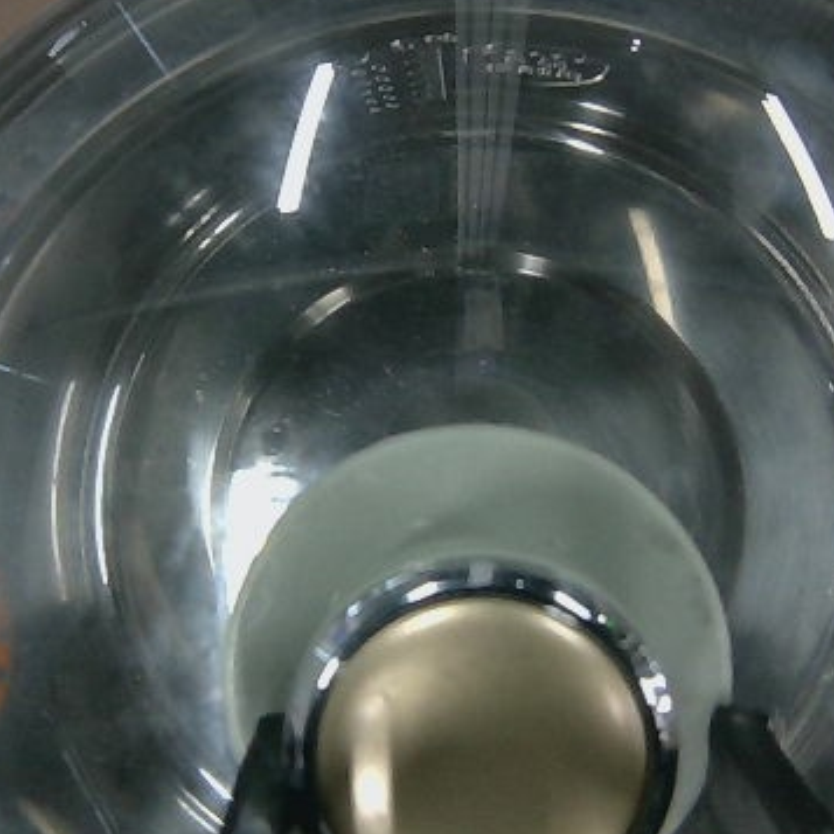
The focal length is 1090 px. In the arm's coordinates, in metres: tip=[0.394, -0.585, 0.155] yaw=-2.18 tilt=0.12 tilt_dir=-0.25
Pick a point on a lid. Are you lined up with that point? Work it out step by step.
Lid: pixel (29, 456)
Where the gripper would land: (505, 767)
Error right in the image ≈ -0.094 m
Error up in the image ≈ 0.043 m
Image right, in the arm's axes = (cos(yaw), sin(yaw)) = (cos(-2.18), sin(-2.18)) = (-0.572, -0.820)
Image up, in the arm's axes = (-sin(yaw), cos(yaw)) = (0.820, -0.572)
Move = error right × image right + error up × image up = -0.094 × (-0.572, -0.820) + 0.043 × (0.820, -0.572) = (0.089, 0.052) m
Target = tip + move = (0.394, -0.585) + (0.089, 0.052) = (0.483, -0.533) m
Distance to move = √(0.089² + 0.052²) = 0.103 m
Lined up (within 0.02 m)? 0.103 ≥ 0.02, so no
